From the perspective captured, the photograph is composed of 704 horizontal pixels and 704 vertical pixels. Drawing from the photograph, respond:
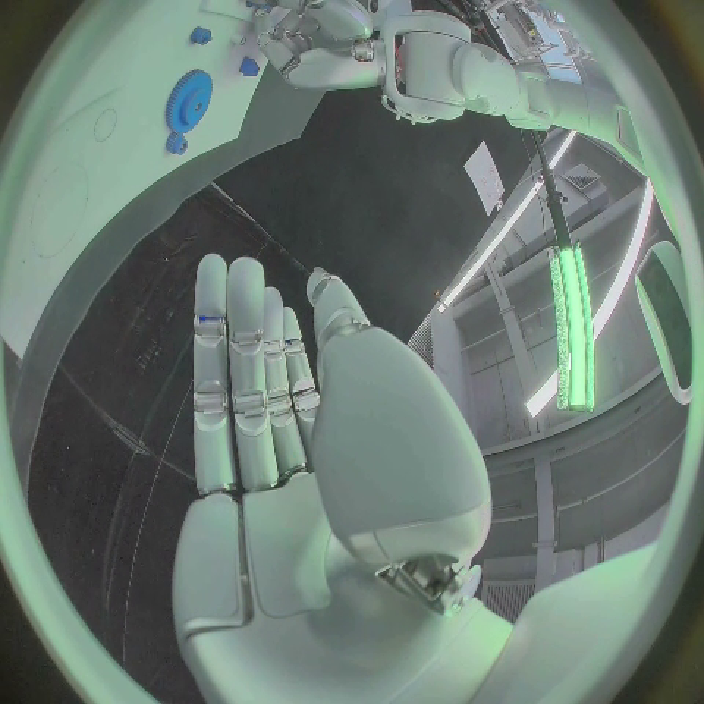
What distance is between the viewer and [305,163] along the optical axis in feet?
2.338

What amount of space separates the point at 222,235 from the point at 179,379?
49.9 centimetres

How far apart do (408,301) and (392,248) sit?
0.284m

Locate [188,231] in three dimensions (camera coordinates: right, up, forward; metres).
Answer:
(-0.619, 0.379, 0.575)

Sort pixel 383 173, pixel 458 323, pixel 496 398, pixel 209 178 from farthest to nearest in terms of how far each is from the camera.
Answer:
pixel 458 323
pixel 496 398
pixel 383 173
pixel 209 178

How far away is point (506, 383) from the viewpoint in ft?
6.914

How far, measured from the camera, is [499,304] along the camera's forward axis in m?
2.035

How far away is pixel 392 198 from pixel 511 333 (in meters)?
2.024

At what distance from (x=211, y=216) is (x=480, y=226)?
142.2cm

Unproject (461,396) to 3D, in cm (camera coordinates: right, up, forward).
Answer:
(152.0, -48.1, 232.7)

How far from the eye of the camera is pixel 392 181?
80.4cm

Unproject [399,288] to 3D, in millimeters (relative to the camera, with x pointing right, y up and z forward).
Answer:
(306, 288, 1082)

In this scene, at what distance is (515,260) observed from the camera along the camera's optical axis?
2.350 m

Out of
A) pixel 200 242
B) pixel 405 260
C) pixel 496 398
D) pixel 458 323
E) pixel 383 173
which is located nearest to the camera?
pixel 200 242

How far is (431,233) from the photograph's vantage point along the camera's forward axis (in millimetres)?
956

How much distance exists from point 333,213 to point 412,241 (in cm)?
43.5

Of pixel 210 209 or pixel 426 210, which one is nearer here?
pixel 210 209

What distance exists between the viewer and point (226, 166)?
27.5 centimetres

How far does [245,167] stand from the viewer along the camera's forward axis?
665 millimetres

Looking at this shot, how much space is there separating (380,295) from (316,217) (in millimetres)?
482

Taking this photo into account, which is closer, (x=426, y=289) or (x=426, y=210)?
(x=426, y=210)

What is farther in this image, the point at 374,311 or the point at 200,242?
the point at 374,311

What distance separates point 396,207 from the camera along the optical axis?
2.849 feet
